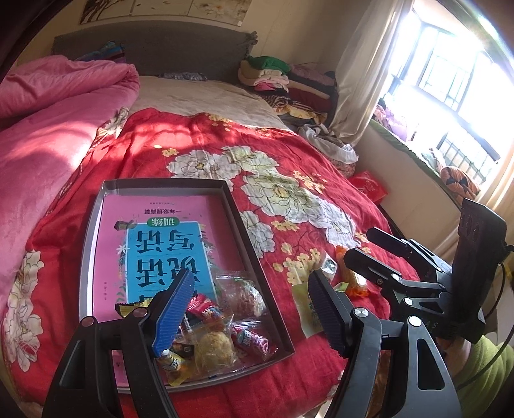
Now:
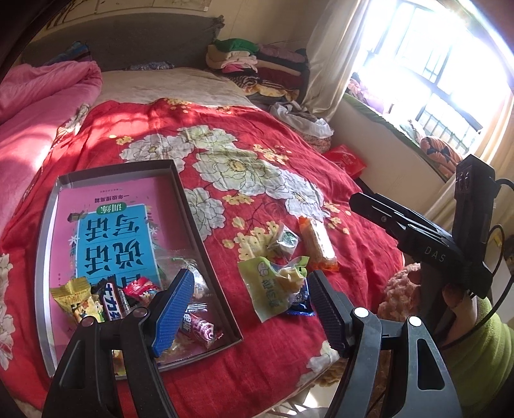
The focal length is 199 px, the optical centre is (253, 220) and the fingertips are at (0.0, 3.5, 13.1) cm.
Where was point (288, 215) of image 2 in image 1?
[328, 244]
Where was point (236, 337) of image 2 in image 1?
[287, 351]
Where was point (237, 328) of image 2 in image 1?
[290, 343]
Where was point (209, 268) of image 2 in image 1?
[266, 289]
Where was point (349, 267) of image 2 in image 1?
[376, 293]
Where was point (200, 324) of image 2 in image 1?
[258, 339]
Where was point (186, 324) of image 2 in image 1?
[246, 339]
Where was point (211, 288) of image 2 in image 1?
[267, 307]
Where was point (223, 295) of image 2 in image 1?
[279, 314]
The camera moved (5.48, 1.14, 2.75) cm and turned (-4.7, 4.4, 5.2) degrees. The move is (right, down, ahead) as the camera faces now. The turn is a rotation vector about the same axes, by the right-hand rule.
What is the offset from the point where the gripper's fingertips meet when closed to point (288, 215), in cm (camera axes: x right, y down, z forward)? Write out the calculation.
Match in image 1: (328, 244)
Lens distortion: too large to triangulate
Depth by eye ≈ 34.0 cm
Right of the camera ≈ 6.2 cm
Down from the camera ≈ -0.8 cm
Offset = (right, down, depth) - fingertips = (6.2, -0.8, 34.0) - (0.0, 3.5, 13.1) = (6.2, -4.3, 20.9) cm
Between the fingers? no
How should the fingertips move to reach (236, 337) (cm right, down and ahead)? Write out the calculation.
Match in image 1: (287, 351)
Lens distortion: too large to triangulate
Depth by eye ≈ 17.6 cm
Right of the camera ≈ -1.7 cm
Down from the camera ≈ 11.8 cm
Offset = (right, down, depth) - fingertips = (-1.7, 11.8, 17.6) - (0.0, 3.5, 13.1) = (-1.7, 8.3, 4.5) cm
Between the fingers? no
